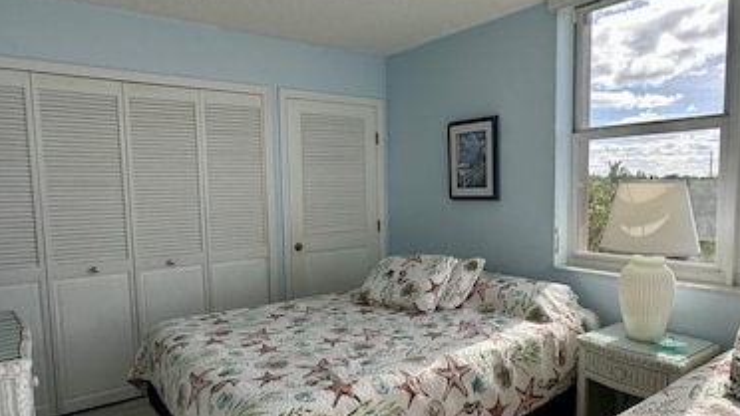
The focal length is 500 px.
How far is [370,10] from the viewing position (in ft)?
10.3

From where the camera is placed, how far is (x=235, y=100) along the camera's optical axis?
3574 millimetres

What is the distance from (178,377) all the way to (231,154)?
1771 millimetres

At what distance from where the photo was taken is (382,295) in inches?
120

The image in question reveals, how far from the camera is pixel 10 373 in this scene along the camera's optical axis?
1.74m

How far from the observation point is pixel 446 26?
3.43 meters

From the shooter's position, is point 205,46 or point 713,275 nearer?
point 713,275

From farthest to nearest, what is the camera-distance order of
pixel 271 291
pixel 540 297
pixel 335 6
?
1. pixel 271 291
2. pixel 335 6
3. pixel 540 297

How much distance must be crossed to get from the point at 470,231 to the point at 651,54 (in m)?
1.55

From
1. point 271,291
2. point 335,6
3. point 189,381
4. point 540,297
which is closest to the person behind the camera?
point 189,381

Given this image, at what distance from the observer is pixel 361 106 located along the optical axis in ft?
13.5

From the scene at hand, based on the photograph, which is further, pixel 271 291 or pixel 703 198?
pixel 271 291

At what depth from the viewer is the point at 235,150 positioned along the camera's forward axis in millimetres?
3590

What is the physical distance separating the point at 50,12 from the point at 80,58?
10.3 inches

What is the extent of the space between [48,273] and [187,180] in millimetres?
951

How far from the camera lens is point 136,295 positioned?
10.7 ft

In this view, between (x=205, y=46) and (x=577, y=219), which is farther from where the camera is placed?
(x=205, y=46)

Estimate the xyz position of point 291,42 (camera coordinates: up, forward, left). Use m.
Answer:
(1.19, 3.77, 0.55)

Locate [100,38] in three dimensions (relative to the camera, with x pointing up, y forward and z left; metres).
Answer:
(0.98, 3.14, 1.57)

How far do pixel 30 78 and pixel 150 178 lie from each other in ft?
2.59

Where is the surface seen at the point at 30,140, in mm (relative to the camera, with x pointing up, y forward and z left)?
(367, 2980, 1876)

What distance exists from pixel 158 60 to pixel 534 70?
2333 millimetres

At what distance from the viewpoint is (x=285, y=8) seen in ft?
10.3
